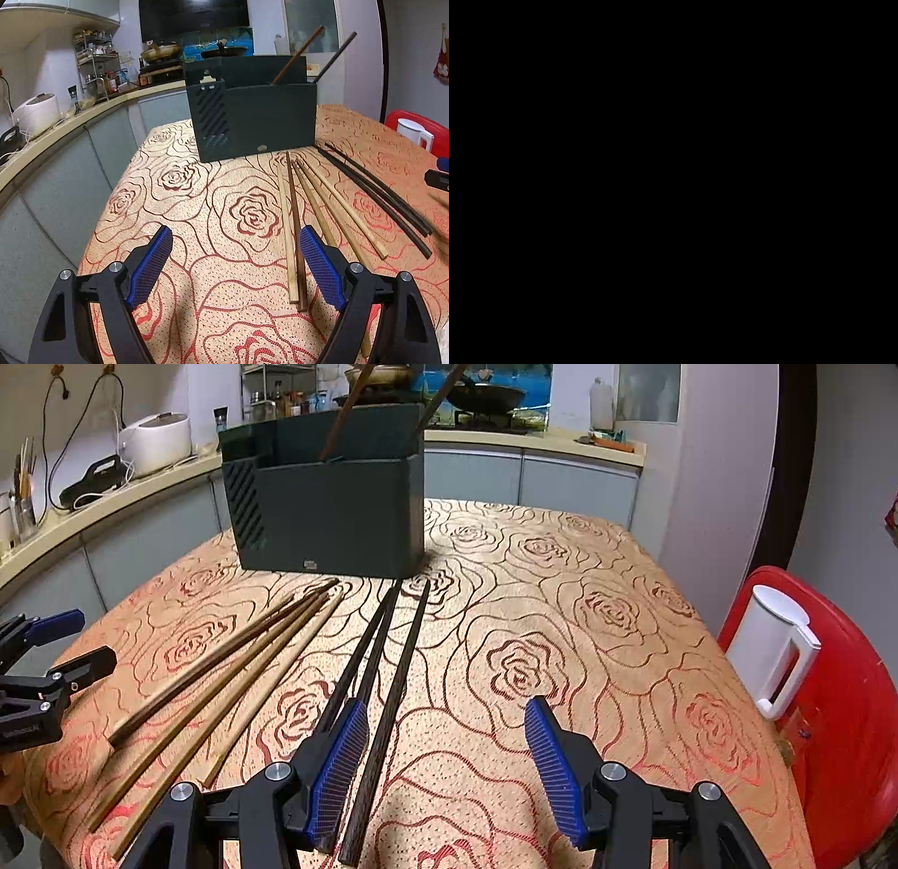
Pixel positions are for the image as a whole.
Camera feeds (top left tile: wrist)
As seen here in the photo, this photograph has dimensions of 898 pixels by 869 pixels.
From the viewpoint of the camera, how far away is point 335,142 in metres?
0.32

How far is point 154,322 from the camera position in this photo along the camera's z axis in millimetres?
114

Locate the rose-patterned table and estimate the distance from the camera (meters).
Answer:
(178,203), 0.236 meters

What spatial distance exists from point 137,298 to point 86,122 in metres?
0.84

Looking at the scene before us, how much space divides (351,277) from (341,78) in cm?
105.1

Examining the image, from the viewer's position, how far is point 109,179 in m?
0.80

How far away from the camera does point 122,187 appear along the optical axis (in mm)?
288

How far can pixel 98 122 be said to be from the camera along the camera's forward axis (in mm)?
729

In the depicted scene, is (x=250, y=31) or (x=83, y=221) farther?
(x=250, y=31)

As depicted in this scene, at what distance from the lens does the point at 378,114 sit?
0.83m

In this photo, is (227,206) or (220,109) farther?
(220,109)

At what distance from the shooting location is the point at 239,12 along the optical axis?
1.05m

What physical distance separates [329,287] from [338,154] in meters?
0.28

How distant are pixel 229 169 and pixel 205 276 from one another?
173 millimetres

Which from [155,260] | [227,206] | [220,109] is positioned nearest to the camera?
[155,260]

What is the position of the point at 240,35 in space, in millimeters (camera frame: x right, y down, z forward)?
(118, -1195, 1252)

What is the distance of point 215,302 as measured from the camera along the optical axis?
128 millimetres

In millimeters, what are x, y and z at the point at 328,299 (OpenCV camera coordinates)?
(45, 53, 65)
